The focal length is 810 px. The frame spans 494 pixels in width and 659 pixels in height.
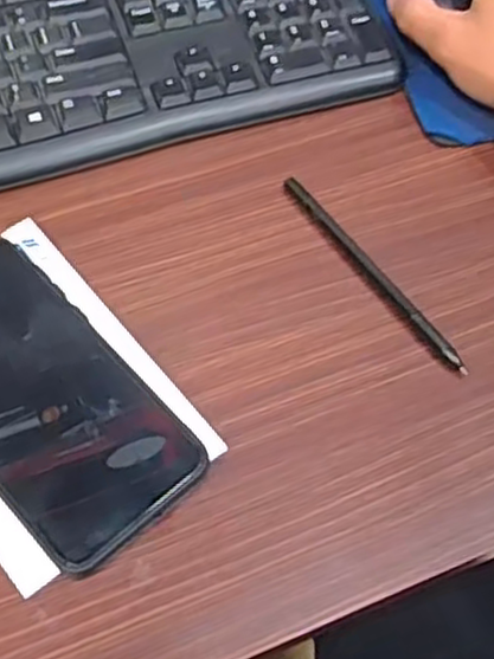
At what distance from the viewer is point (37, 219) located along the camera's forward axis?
0.425 m

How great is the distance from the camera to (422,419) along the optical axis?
0.384 metres

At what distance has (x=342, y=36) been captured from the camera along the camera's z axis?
481 millimetres

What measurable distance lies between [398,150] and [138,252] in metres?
0.160

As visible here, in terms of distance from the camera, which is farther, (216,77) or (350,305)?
(216,77)

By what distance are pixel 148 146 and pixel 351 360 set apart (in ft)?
0.549

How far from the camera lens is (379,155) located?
46.2cm

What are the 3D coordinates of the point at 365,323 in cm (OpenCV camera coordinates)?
(5.9, -0.3, 40.6)

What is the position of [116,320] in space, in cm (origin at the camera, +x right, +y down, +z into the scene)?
(-6.3, -0.4, 39.6)

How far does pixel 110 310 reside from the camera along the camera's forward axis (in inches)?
15.72

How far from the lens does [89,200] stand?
17.12 inches

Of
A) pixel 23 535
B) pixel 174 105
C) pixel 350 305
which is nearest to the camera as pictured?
pixel 23 535

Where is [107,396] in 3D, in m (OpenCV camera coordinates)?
(-0.063, 0.030, 0.362)

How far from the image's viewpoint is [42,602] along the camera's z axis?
1.081ft

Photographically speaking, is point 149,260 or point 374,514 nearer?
point 374,514

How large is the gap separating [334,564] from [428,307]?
14.1cm

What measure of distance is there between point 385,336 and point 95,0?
0.263 metres

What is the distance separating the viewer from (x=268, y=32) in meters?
0.480

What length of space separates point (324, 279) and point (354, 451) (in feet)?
0.311

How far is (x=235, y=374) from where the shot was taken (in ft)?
1.273

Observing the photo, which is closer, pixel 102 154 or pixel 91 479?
pixel 91 479

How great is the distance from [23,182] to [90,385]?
13.3 centimetres

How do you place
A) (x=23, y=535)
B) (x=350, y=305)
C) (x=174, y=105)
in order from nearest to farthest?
(x=23, y=535)
(x=350, y=305)
(x=174, y=105)
